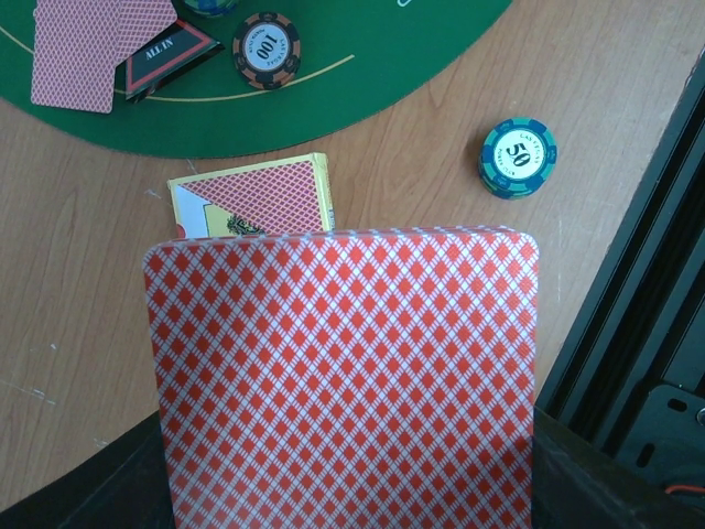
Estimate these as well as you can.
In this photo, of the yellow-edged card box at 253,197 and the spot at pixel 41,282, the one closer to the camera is the yellow-edged card box at 253,197.
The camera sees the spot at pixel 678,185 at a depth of twenty-six centimetres.
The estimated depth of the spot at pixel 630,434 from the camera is twenty-six centimetres.
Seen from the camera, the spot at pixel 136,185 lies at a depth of twenty-eight centimetres.
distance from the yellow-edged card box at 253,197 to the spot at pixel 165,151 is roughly seven centimetres
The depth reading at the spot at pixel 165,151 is twenty-seven centimetres.
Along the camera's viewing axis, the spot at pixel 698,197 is twenty-six centimetres out.
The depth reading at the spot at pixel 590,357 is twenty-eight centimetres.
